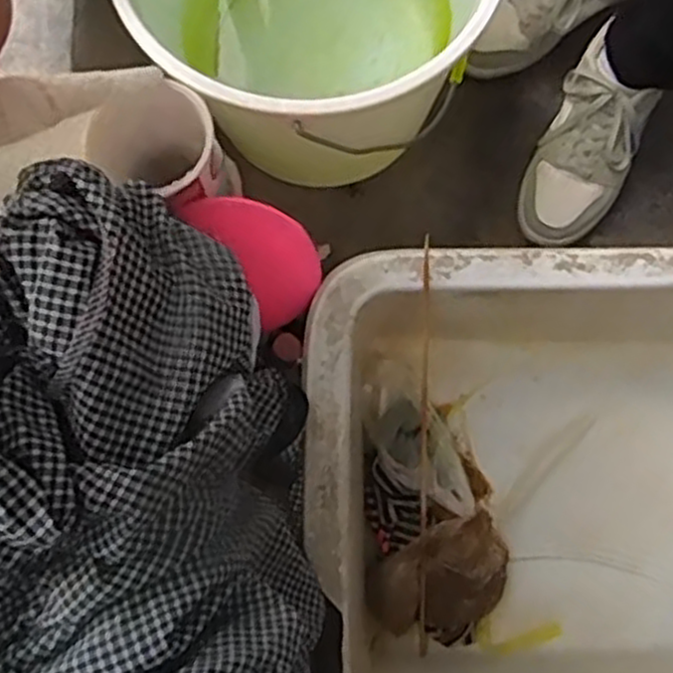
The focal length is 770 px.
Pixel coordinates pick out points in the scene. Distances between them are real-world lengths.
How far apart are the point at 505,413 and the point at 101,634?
476 millimetres

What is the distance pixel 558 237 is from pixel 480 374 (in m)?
0.180

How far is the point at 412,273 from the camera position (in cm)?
61.9

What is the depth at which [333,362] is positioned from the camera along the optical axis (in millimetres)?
610

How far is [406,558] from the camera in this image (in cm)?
69.8

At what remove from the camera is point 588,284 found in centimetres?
62.1

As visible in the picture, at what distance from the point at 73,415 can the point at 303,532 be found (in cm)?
25.2

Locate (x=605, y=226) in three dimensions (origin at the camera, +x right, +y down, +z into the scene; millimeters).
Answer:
(296, -121, 842)

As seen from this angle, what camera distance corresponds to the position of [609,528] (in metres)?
0.749

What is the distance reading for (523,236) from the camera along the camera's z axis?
32.32 inches

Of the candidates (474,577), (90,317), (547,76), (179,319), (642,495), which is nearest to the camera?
(90,317)

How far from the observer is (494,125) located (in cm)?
84.9

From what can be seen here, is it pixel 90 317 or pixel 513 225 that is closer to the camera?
pixel 90 317

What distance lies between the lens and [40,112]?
46.6 centimetres

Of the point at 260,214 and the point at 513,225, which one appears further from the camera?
the point at 513,225

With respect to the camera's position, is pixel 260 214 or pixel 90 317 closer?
pixel 90 317

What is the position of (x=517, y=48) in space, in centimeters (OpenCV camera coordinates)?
(19.2, -30.6, 82.0)

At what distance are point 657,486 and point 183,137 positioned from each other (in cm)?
55.8

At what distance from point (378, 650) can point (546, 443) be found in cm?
25.8

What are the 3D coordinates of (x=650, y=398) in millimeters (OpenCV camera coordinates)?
(320, 63, 776)

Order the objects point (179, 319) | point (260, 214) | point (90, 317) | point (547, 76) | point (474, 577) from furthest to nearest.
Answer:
point (547, 76)
point (474, 577)
point (260, 214)
point (179, 319)
point (90, 317)

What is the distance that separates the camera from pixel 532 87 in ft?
2.761

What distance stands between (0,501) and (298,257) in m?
0.314
